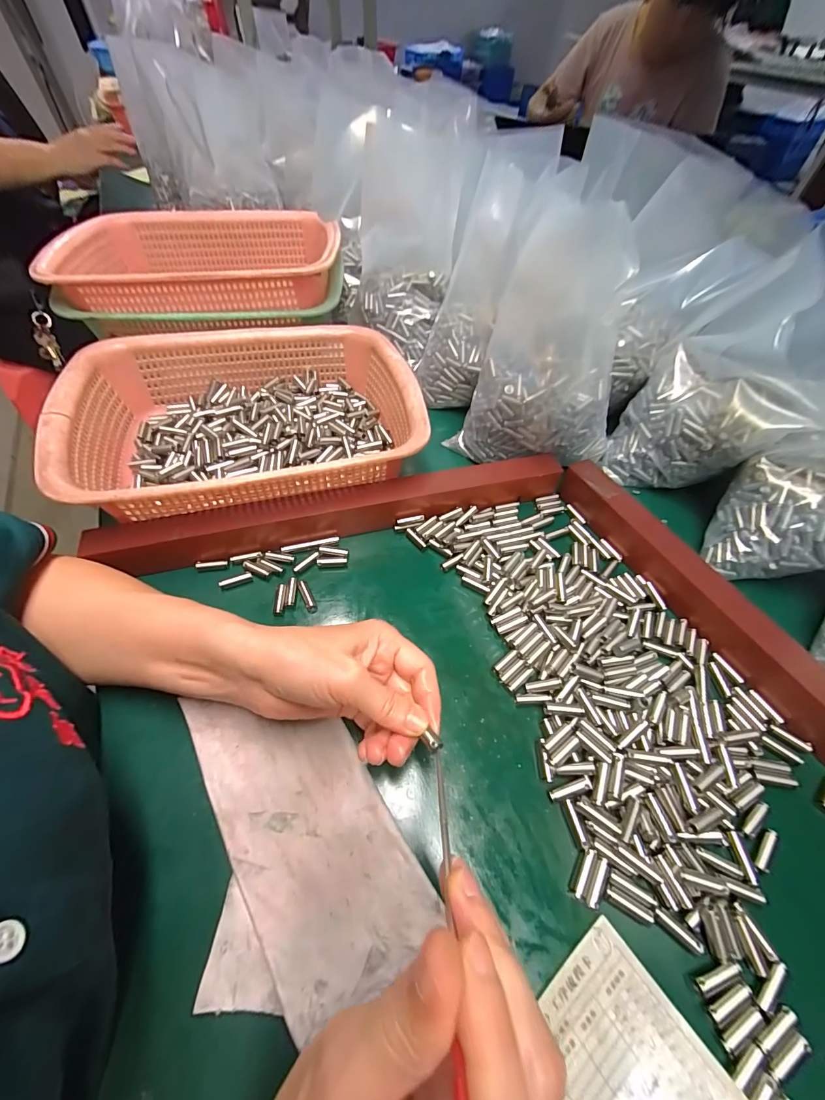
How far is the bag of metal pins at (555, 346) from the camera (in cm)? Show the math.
Edge pixels: (566, 195), (519, 458)
Physical size ~ 23.8 cm
Apparent size = sqrt((566 - 519)**2 + (458 - 195)**2) = 267 px
Focal length ~ 400 px
Depth = focal length * physical size / apparent size = 400 * 23.8 / 267 = 35.7 cm
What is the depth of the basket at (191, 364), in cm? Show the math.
Edge pixels: (35, 443), (422, 394)
Physical size ~ 36.9 cm
Apparent size = sqrt((422 - 35)**2 + (443 - 394)**2) = 390 px
Depth = focal length * physical size / apparent size = 400 * 36.9 / 390 = 37.8 cm
